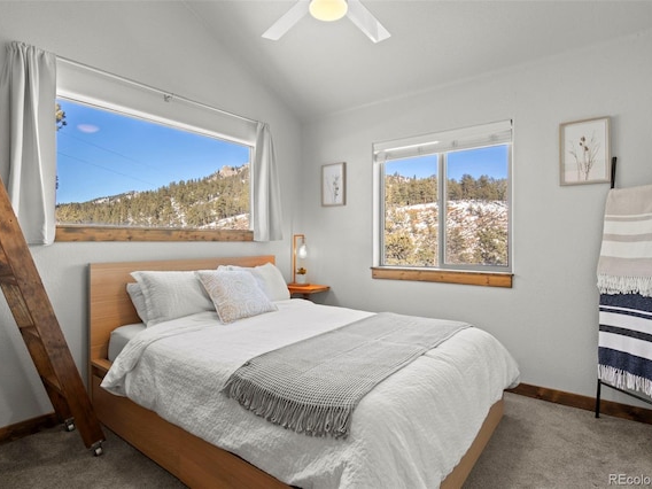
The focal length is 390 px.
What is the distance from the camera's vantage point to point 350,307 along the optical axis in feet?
13.2

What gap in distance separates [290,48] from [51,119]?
196cm

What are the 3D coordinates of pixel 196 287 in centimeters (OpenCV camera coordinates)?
(-94, 31, 282)

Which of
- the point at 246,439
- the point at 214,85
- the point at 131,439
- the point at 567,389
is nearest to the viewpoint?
the point at 246,439

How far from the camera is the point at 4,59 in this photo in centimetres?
229

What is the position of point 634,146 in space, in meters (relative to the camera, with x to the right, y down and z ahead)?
(2.04, -0.65, 2.66)

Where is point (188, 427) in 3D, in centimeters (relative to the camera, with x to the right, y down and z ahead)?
(-62, 83, 176)

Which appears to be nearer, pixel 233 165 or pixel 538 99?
pixel 538 99

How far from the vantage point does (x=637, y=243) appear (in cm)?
248

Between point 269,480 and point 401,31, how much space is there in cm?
305

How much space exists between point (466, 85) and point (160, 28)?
8.27 ft

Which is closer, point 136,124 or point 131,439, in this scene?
point 131,439

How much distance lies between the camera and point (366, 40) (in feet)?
10.4

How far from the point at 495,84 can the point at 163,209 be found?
2876mm

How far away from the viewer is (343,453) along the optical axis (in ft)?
4.32

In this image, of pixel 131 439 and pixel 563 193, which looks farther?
pixel 563 193

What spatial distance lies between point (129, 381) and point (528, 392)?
281 cm

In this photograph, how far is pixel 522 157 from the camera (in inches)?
121

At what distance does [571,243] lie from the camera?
2.88 m

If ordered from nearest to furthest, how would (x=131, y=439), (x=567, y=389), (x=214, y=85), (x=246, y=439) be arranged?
(x=246, y=439)
(x=131, y=439)
(x=567, y=389)
(x=214, y=85)

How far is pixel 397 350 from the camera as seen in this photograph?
6.36ft

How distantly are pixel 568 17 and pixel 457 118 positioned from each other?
979 mm

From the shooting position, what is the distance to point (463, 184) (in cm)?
350
